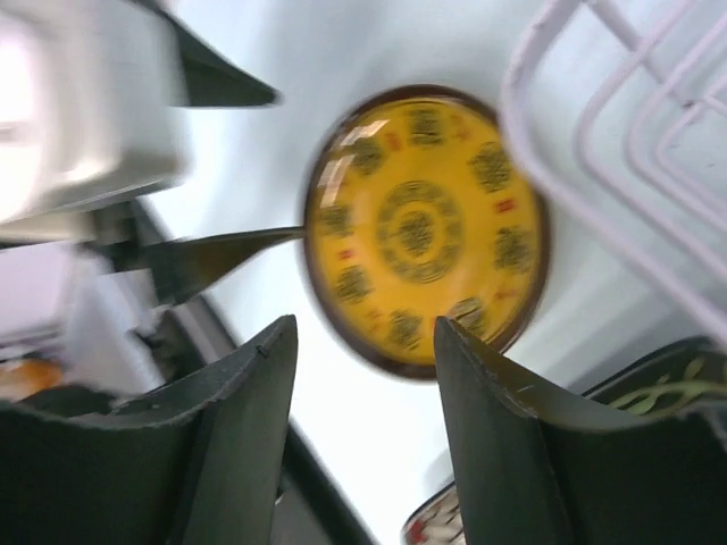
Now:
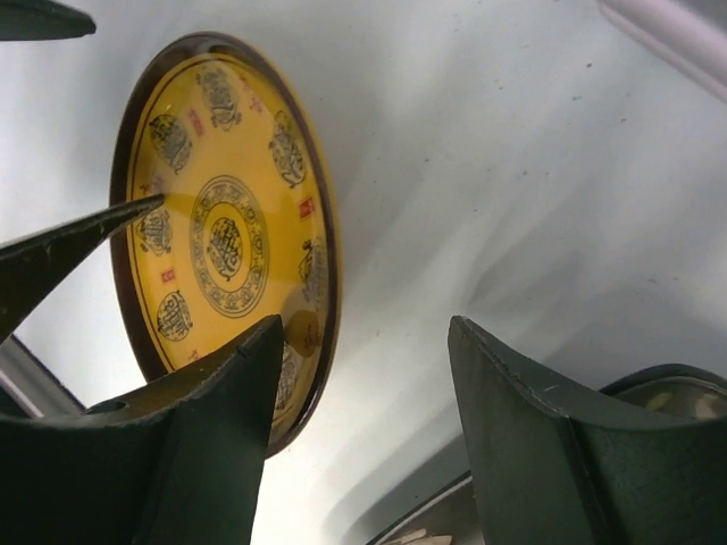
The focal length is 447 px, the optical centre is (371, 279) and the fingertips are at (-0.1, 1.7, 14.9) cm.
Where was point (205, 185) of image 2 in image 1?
[395, 187]
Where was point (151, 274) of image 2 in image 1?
[329, 253]
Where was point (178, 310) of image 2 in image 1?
[357, 280]
